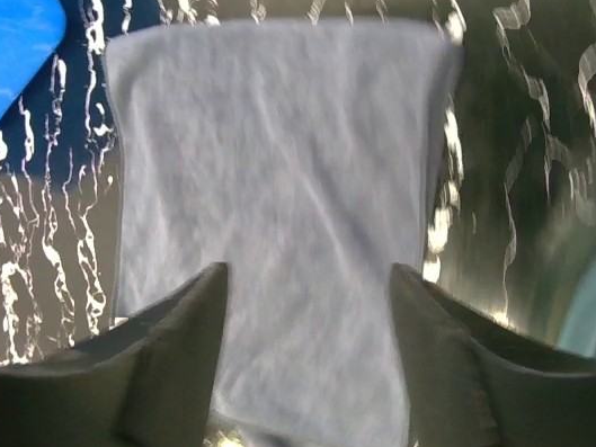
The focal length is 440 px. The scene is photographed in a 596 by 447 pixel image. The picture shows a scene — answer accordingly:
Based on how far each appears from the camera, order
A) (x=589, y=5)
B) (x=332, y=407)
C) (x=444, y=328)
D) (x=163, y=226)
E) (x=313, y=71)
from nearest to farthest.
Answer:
(x=444, y=328) < (x=589, y=5) < (x=313, y=71) < (x=332, y=407) < (x=163, y=226)

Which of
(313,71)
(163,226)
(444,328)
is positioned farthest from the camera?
(163,226)

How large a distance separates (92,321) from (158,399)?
418 mm

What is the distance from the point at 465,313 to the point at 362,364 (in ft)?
0.822

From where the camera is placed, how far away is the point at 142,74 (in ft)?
1.295

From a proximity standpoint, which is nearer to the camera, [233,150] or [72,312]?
[233,150]

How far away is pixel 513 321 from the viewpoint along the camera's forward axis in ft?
0.924

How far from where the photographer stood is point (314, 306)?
0.344m

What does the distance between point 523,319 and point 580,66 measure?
0.158m

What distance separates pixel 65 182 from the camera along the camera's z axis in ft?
1.491

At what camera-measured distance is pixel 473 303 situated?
29.1 cm

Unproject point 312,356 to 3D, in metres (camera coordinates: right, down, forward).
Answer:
(0.012, 0.105, 0.350)

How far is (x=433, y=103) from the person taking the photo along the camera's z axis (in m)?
0.289

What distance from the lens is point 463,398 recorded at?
0.082 m

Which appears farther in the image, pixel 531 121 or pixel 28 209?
pixel 28 209

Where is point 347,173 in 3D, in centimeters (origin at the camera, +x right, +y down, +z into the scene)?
(3.6, -3.6, 32.0)

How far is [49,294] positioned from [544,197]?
484mm

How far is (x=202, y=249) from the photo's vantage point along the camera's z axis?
38.5cm

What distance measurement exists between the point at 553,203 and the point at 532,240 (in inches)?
1.03

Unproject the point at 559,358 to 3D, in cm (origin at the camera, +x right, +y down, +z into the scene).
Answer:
(4.2, 2.2, 6.9)

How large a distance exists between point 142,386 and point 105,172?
39.0 cm

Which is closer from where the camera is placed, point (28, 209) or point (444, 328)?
point (444, 328)

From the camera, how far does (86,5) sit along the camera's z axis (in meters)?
0.417
